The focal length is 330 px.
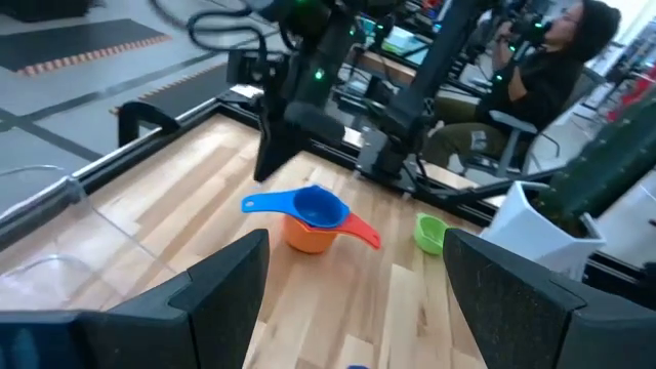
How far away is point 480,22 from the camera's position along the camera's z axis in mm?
503

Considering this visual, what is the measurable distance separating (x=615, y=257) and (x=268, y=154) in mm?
792

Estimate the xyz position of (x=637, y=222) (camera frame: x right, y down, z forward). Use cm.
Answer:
(280.6, 32.8, 300.1)

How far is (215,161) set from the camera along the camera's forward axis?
0.556 metres

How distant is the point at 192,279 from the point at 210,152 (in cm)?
54.0

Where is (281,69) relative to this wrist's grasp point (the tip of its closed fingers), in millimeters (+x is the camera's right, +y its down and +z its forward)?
(-61, -141, 232)

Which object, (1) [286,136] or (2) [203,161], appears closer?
(1) [286,136]

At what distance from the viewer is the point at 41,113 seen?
178.8cm

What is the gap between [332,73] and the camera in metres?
0.352

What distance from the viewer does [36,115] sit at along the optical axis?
176.9cm

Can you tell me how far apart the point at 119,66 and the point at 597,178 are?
2.946 meters

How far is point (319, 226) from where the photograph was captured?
43.0 cm

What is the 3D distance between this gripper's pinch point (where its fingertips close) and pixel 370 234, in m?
0.353

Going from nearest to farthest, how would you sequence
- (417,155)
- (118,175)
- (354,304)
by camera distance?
(354,304)
(118,175)
(417,155)

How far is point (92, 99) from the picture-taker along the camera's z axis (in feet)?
6.692

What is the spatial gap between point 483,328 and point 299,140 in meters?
0.312

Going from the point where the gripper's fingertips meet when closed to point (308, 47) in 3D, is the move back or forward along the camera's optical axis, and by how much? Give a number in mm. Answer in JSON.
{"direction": "forward", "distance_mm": 234}

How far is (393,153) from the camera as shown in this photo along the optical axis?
0.637 m

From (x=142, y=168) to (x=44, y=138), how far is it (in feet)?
5.436

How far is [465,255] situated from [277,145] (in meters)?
0.302

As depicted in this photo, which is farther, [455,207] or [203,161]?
[455,207]

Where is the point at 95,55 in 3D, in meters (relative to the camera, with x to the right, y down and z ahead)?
(-1.761, -0.986, 2.465)

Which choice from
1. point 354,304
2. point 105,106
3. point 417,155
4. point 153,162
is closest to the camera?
point 354,304

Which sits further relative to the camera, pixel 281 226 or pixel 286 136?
pixel 281 226

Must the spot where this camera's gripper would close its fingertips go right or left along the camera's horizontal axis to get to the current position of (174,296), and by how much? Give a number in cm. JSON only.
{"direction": "left", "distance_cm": 3.9}

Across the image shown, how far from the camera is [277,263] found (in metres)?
0.434

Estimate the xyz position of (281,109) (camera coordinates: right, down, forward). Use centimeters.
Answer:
(-5.3, -8.4, 35.7)
